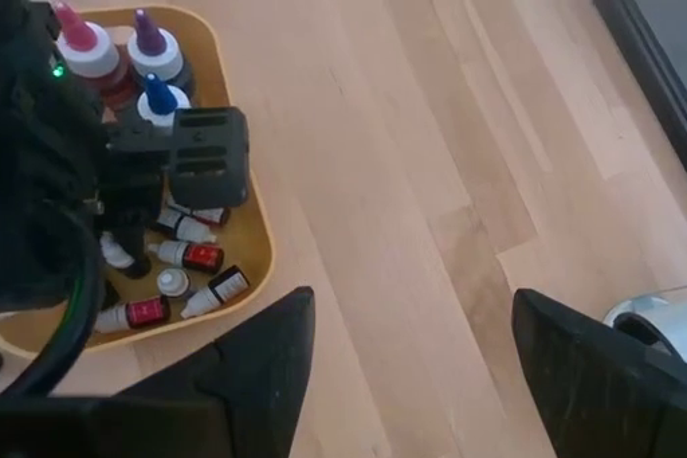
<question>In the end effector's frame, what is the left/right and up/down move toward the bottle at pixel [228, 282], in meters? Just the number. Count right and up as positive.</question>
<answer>[-0.11, -0.08]</answer>
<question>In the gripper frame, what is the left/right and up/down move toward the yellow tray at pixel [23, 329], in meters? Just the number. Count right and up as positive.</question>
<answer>[-0.20, -0.07]</answer>
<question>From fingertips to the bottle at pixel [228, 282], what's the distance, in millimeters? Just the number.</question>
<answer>221</answer>
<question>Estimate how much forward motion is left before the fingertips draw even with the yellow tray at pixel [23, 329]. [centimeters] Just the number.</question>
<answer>10</answer>
